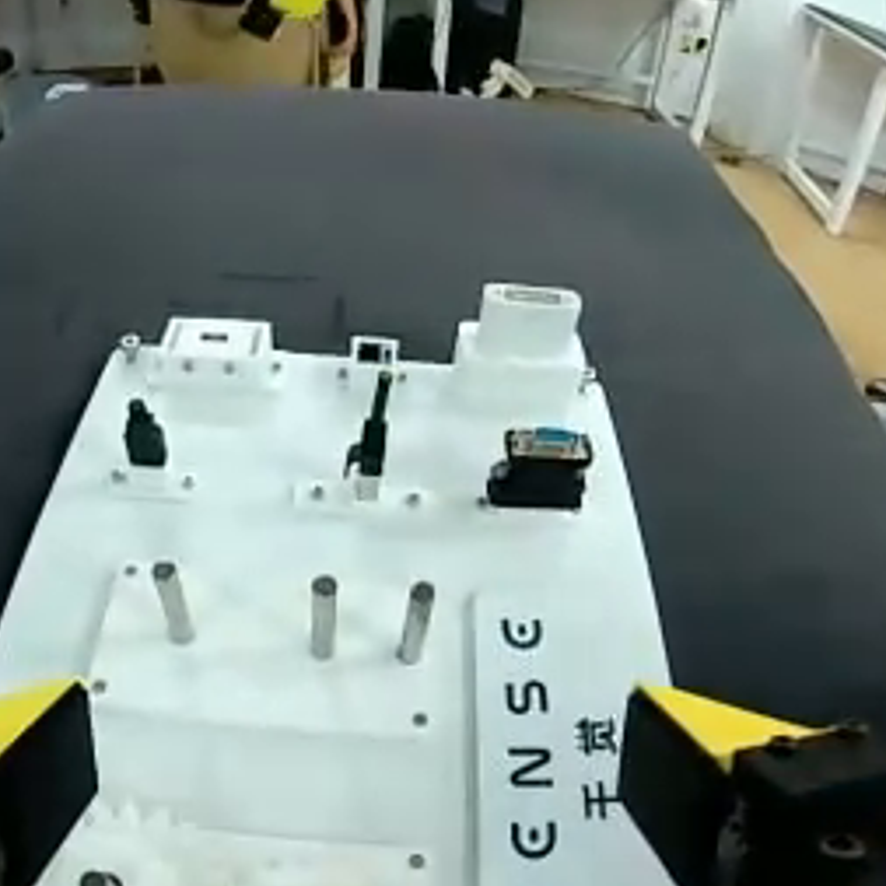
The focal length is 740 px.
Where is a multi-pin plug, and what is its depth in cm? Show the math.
Pixel: (534, 471)
Endpoints: (496, 465), (587, 470)
Apparent span = sqrt((587 - 496)^2 + (470 - 465)^2) = 91 px
Real span: about 3.7 cm
Distance from the camera = focal length * real span / apparent span = 740 * 3.7 / 91 = 30.1 cm
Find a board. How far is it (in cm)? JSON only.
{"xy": [257, 485], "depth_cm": 31.5}
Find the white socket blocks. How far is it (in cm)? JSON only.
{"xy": [530, 316], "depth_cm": 32.7}
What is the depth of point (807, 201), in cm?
242.0
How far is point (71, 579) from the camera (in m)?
0.273
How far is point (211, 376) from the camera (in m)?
0.349
